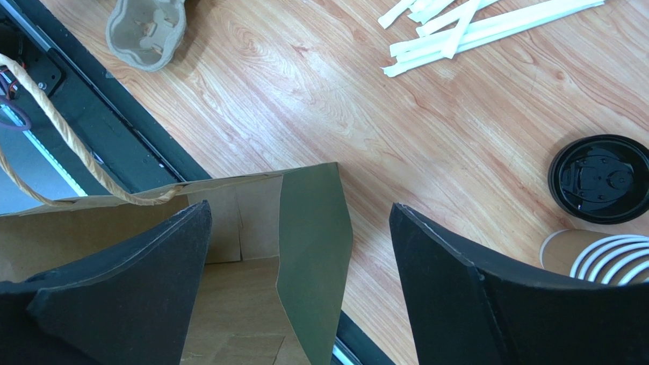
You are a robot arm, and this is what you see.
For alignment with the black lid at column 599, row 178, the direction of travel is right.
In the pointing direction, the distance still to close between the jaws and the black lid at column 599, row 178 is 14.1 centimetres.
